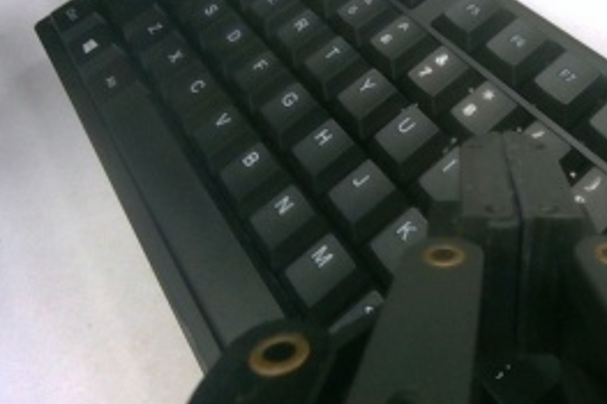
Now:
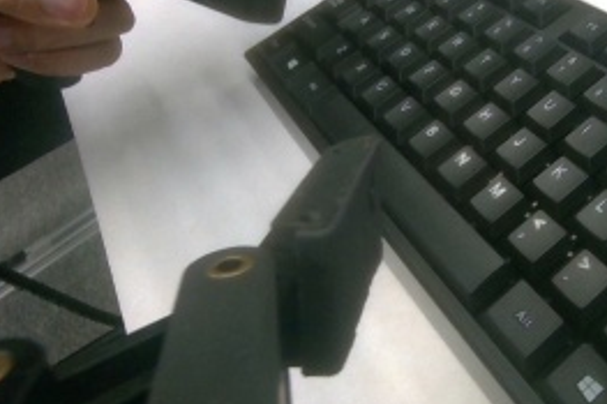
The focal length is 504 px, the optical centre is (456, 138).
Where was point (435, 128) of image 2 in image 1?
[255, 154]
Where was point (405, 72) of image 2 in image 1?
[230, 67]
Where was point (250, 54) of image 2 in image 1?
[41, 27]
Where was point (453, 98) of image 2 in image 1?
[285, 109]
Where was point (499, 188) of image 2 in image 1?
[325, 252]
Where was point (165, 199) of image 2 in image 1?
out of view
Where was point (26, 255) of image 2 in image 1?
out of view
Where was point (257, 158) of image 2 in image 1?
[46, 175]
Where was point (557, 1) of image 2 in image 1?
out of view
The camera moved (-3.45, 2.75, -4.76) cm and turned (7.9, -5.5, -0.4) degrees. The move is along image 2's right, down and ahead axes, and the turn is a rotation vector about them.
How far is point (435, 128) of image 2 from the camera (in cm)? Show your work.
In image 1: (255, 154)
Lens distortion: small
Corrected for the turn = (255, 154) rotated by (-7.9, 5.5, 0.4) degrees = (307, 221)
Disparity in x = 307 - 435 = -128 px
Pixels from centre = 307 - 456 = -149 px
Depth = (focal length * move right - pixels from centre * move ahead) / disparity = (504 * (-3.45) - (-149) * (-4.76)) / (-128) = (-1738.8 - 709.24) / (-128) = -2448.04 / (-128) = 19.1 cm
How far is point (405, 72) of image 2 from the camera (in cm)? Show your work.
In image 1: (230, 67)
Lens distortion: small
Corrected for the turn = (230, 67) rotated by (-7.9, 5.5, 0.4) degrees = (288, 137)
Disparity in x = 288 - 405 = -117 px
Pixels from centre = 288 - 456 = -168 px
Depth = (focal length * move right - pixels from centre * move ahead) / disparity = (504 * (-3.45) - (-168) * (-4.76)) / (-117) = (-1738.8 - 799.68) / (-117) = -2538.48 / (-117) = 21.7 cm
